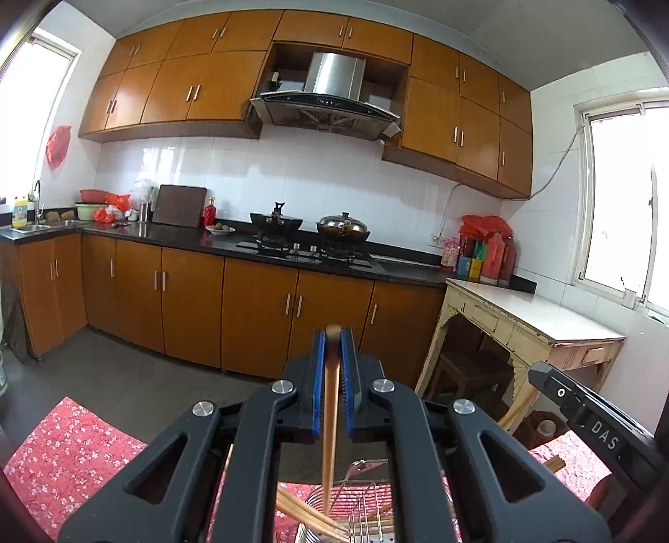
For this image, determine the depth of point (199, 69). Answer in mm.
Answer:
roughly 1103 mm
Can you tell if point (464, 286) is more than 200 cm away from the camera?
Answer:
no
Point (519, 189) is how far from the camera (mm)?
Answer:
roughly 1451 mm
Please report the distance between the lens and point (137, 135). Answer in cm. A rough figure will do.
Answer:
roughly 137 cm
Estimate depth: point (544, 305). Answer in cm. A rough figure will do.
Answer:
roughly 100 cm
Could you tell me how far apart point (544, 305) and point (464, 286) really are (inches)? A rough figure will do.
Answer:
roughly 19 in
